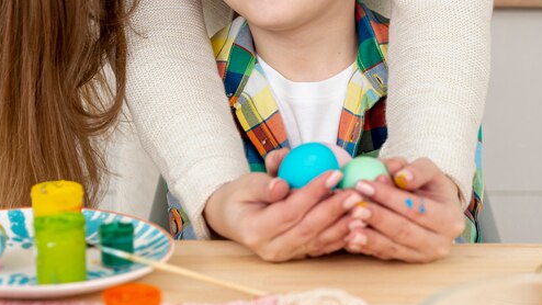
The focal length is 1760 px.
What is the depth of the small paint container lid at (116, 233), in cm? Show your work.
Endpoints: (98, 233), (134, 229)
Real size ≈ 2.6 cm
Size in pixels = sqrt((134 - 98)^2 + (233 - 229)^2) = 36 px
Depth = focal length * real size / size in pixels = 1760 * 2.6 / 36 = 127.1 cm
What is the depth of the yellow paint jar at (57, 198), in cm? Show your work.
Endpoints: (30, 200), (84, 194)
Real size ≈ 4.0 cm
Size in pixels = sqrt((84 - 30)^2 + (200 - 194)^2) = 54 px
Depth = focal length * real size / size in pixels = 1760 * 4.0 / 54 = 130.4 cm
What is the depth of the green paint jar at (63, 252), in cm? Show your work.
Endpoints: (60, 212), (60, 284)
Real size ≈ 5.1 cm
Size in pixels = 284 - 212 = 72 px
Depth = focal length * real size / size in pixels = 1760 * 5.1 / 72 = 124.7 cm
